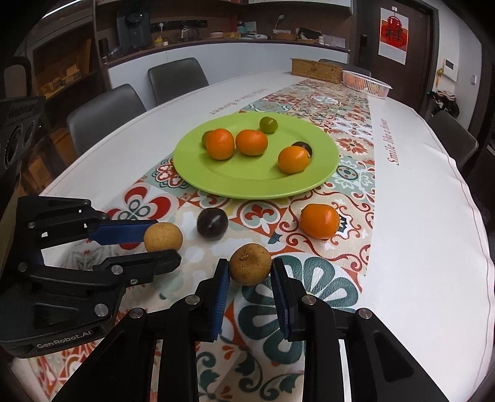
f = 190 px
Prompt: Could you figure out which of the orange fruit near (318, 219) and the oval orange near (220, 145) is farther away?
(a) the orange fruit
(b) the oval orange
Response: (b) the oval orange

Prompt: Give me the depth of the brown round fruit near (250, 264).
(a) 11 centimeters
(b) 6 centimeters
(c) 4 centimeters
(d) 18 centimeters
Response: (a) 11 centimeters

